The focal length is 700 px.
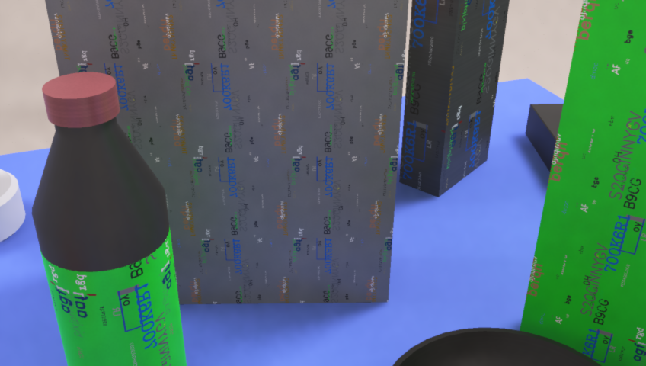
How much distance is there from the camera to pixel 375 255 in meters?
0.448

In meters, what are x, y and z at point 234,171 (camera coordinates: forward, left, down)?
(0.415, 0.053, -0.007)

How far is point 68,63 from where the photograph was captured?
1.244 ft

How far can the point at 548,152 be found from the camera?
62.8cm

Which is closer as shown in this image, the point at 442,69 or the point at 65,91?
the point at 65,91

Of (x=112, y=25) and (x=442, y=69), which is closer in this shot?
(x=112, y=25)

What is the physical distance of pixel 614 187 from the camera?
13.39 inches

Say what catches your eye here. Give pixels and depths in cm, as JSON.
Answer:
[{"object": "bottle", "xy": [105, 234], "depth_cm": 30.2}]

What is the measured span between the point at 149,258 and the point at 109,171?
0.151 ft

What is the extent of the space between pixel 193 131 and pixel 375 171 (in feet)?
0.358

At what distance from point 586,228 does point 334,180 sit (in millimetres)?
144

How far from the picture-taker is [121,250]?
30.9cm

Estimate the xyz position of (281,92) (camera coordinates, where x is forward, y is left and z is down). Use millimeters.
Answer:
(390, 23, -50)

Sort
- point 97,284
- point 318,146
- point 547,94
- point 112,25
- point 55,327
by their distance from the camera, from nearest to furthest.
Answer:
point 97,284
point 112,25
point 318,146
point 55,327
point 547,94

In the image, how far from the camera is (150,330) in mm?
339

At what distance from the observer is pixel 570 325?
1.268 feet

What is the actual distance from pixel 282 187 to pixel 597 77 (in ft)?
0.616

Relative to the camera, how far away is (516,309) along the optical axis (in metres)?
0.463
